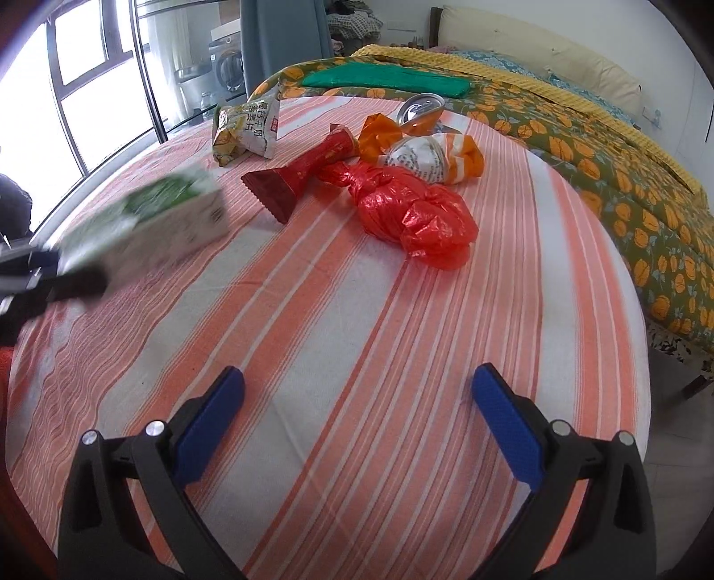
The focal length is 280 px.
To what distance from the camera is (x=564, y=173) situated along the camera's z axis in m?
0.303

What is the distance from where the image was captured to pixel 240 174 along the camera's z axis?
224 millimetres

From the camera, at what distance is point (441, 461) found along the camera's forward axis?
0.089m

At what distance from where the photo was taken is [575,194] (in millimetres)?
216

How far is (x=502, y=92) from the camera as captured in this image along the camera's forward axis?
489mm

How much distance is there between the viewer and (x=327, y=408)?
0.342 ft

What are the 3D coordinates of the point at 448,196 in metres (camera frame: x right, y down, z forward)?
(0.048, -0.052, 0.134)

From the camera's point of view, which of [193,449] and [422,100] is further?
[422,100]

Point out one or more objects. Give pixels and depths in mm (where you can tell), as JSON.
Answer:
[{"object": "bed", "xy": [593, 147]}, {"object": "yellow blanket", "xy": [512, 78]}, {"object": "round table", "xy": [401, 338], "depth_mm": 123}, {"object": "folded green cloth", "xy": [388, 80], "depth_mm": 443}, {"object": "cream headboard", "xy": [535, 45]}, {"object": "grey curtain", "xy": [277, 40]}]

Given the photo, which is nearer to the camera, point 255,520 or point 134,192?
point 255,520

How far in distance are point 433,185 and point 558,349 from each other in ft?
0.372

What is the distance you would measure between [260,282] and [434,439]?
4.56 inches

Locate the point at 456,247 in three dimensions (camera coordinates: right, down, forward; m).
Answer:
(0.047, -0.022, 0.122)

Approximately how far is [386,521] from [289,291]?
0.116 m

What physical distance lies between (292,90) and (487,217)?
51.4 centimetres

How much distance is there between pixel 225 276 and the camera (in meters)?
0.147

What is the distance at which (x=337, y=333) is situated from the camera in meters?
0.126

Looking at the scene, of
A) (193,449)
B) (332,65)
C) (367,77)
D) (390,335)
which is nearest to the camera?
(193,449)
